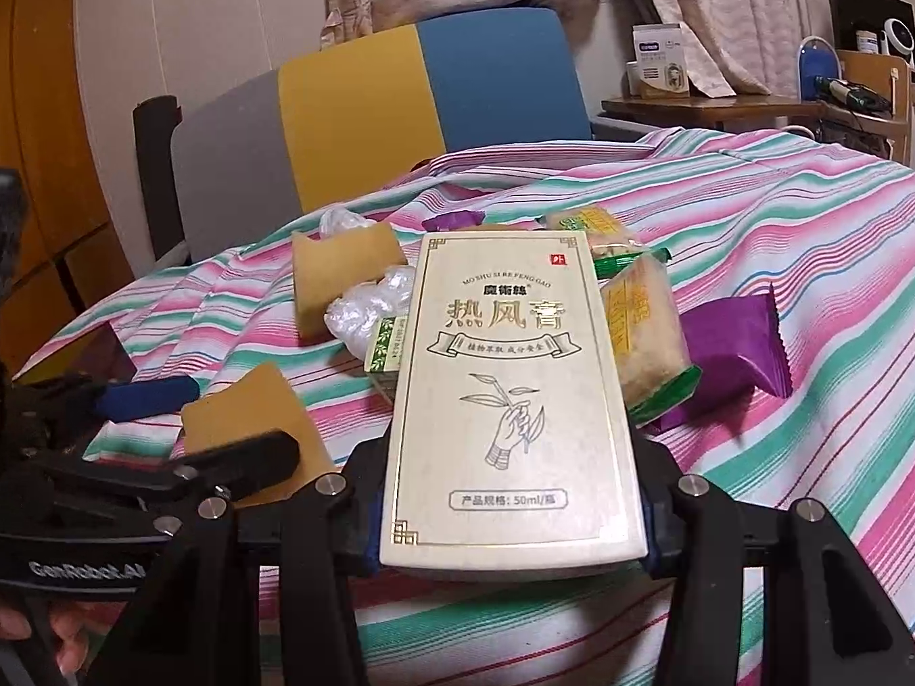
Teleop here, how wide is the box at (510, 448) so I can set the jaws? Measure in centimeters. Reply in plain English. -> Best guess: 5.0cm.
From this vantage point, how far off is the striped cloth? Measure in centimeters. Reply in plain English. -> 28.2cm from the camera.
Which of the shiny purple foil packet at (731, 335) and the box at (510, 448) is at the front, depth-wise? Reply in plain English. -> The box is closer.
